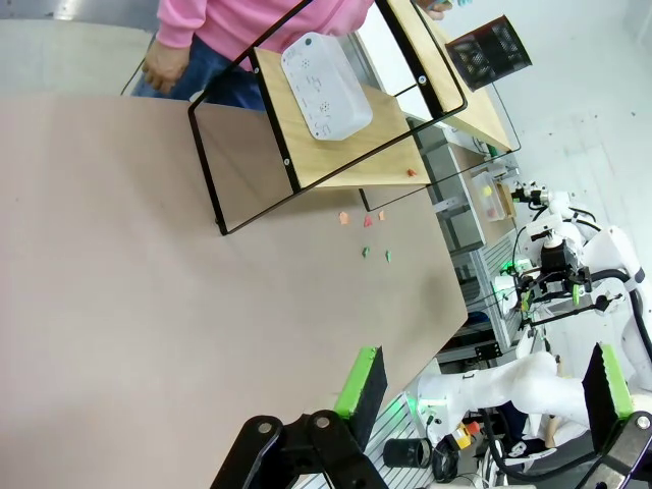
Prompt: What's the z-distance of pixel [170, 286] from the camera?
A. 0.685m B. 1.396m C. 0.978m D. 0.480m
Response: D

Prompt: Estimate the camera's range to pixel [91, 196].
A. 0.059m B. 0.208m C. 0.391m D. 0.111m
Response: C

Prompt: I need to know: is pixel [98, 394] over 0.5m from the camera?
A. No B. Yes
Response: A

